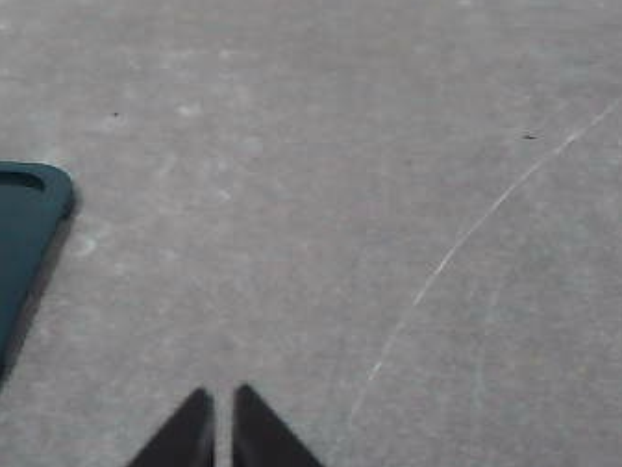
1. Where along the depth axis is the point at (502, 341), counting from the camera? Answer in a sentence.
As far as I can tell, the point at (502, 341) is 12.7 inches from the camera.
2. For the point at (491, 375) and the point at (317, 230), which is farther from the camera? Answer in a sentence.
Measured from the camera, the farther of the point at (491, 375) and the point at (317, 230) is the point at (317, 230).
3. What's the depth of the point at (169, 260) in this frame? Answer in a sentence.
The point at (169, 260) lies at roughly 13.5 inches from the camera.
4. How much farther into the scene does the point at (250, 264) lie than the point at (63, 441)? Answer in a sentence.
Subtracting the depth of the point at (63, 441) from that of the point at (250, 264) gives 3.4 inches.
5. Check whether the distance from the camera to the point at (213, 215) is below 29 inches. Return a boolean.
true
